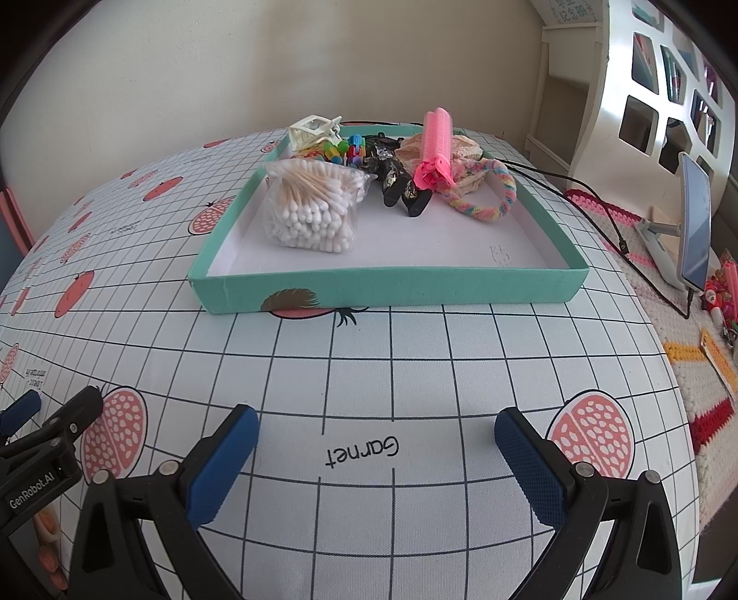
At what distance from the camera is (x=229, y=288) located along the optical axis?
0.131 m

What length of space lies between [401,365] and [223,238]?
0.452ft

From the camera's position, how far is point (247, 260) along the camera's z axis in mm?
176

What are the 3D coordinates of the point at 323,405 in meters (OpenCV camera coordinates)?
(-0.023, 0.035, 0.120)

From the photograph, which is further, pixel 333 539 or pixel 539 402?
pixel 539 402

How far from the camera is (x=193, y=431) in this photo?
108mm

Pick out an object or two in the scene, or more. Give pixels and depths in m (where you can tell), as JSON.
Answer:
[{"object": "pink hair roller", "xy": [436, 148], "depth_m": 0.208}, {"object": "black cable", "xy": [623, 247]}, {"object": "shallow teal tray", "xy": [392, 289], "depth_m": 0.141}, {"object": "pastel scrunchie", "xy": [489, 189], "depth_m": 0.245}, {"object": "stand", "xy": [658, 254]}]

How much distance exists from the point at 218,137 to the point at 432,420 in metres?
0.718

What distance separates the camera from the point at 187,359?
13.1 centimetres

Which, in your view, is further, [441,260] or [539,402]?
[441,260]

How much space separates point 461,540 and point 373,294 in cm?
12.1

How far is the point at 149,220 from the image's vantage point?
239 mm

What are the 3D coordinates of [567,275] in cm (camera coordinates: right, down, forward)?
(11.0, -2.9, 13.4)

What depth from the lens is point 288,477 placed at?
0.326 ft

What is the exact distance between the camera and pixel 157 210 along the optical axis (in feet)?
0.833

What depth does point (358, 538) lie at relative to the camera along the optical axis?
0.085m

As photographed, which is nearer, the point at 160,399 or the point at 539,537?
the point at 539,537

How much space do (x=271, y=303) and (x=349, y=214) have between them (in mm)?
71
